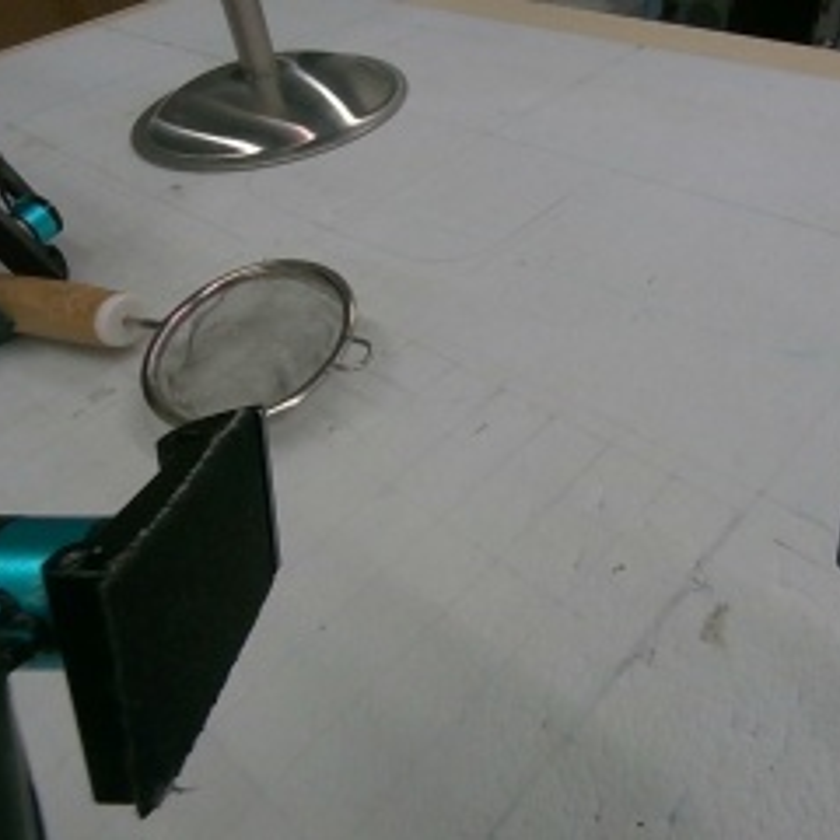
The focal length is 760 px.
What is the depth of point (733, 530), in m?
0.181
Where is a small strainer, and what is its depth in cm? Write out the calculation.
Location: (253, 337)
Opposite edges: (140, 380), (356, 308)
Apparent size = √((356 - 140)² + (380 - 308)²) = 228 px
Physical size ≈ 7.1 cm
Distance from the camera = focal length × physical size / apparent size = 760 × 7.1 / 228 = 23.7 cm
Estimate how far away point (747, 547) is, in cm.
17.6
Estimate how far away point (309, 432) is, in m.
0.223
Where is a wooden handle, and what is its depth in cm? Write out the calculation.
Location: (64, 309)
Opposite edges: (46, 338), (56, 280)
Apparent size = √((56 - 46)² + (338 - 280)²) = 59 px
Physical size ≈ 2.0 cm
Distance from the camera = focal length × physical size / apparent size = 760 × 2.0 / 59 = 25.8 cm
